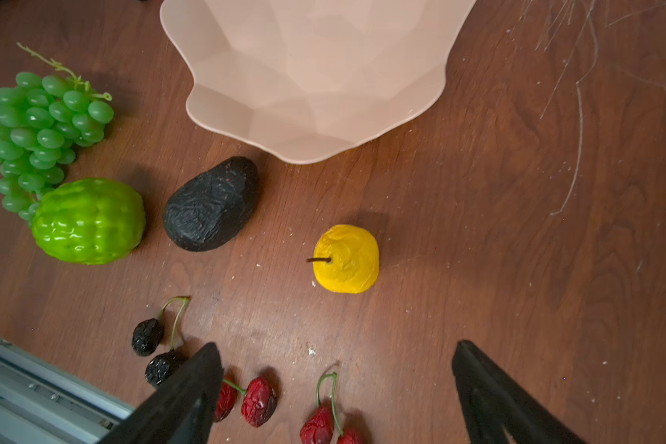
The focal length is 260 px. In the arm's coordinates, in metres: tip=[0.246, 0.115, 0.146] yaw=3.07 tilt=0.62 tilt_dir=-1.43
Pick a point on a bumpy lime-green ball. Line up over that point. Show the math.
Bumpy lime-green ball: pixel (88, 222)
Spot straight below the gripper: (358, 291)
Error right in the image ≈ -0.220 m
Error up in the image ≈ 0.057 m
Image right, in the arm's axes = (cos(yaw), sin(yaw)) = (cos(3.07), sin(3.07)) = (-0.997, 0.072)
Image up, in the arm's axes = (-sin(yaw), cos(yaw)) = (-0.072, -0.997)
Move = error right * image right + error up * image up = -0.220 * (-0.997, 0.072) + 0.057 * (-0.072, -0.997) = (0.215, -0.073) m
Goal = tip + move = (0.246, 0.115) + (0.215, -0.073) = (0.461, 0.042) m
Length of the move = sqrt(0.215^2 + (-0.073)^2) = 0.227 m
Lined up before the move (within 0.02 m)? 0.227 >= 0.02, so no
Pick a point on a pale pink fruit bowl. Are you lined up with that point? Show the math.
Pale pink fruit bowl: pixel (322, 104)
Spot straight below the gripper: (358, 291)
Error right in the image ≈ -0.031 m
Error up in the image ≈ 0.164 m
Image right, in the arm's axes = (cos(yaw), sin(yaw)) = (cos(3.07), sin(3.07)) = (-0.997, 0.072)
Image up, in the arm's axes = (-sin(yaw), cos(yaw)) = (-0.072, -0.997)
Move = error right * image right + error up * image up = -0.031 * (-0.997, 0.072) + 0.164 * (-0.072, -0.997) = (0.019, -0.166) m
Goal = tip + move = (0.246, 0.115) + (0.019, -0.166) = (0.265, -0.051) m
Length of the move = sqrt(0.019^2 + (-0.166)^2) = 0.167 m
Lined up (within 0.02 m)? 0.167 >= 0.02, so no
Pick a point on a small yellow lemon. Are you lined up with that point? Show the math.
Small yellow lemon: pixel (348, 259)
Spot straight below the gripper: (358, 291)
Error right in the image ≈ -0.003 m
Error up in the image ≈ 0.029 m
Image right, in the arm's axes = (cos(yaw), sin(yaw)) = (cos(3.07), sin(3.07)) = (-0.997, 0.072)
Image up, in the arm's axes = (-sin(yaw), cos(yaw)) = (-0.072, -0.997)
Move = error right * image right + error up * image up = -0.003 * (-0.997, 0.072) + 0.029 * (-0.072, -0.997) = (0.001, -0.029) m
Goal = tip + move = (0.246, 0.115) + (0.001, -0.029) = (0.247, 0.086) m
Length of the move = sqrt(0.001^2 + (-0.029)^2) = 0.029 m
Lined up (within 0.02 m)? 0.029 >= 0.02, so no
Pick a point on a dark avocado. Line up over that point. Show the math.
Dark avocado: pixel (211, 204)
Spot straight below the gripper: (358, 291)
Error right in the image ≈ -0.113 m
Error up in the image ≈ 0.070 m
Image right, in the arm's axes = (cos(yaw), sin(yaw)) = (cos(3.07), sin(3.07)) = (-0.997, 0.072)
Image up, in the arm's axes = (-sin(yaw), cos(yaw)) = (-0.072, -0.997)
Move = error right * image right + error up * image up = -0.113 * (-0.997, 0.072) + 0.070 * (-0.072, -0.997) = (0.108, -0.078) m
Goal = tip + move = (0.246, 0.115) + (0.108, -0.078) = (0.354, 0.037) m
Length of the move = sqrt(0.108^2 + (-0.078)^2) = 0.133 m
Lined up before the move (within 0.02 m)? 0.133 >= 0.02, so no
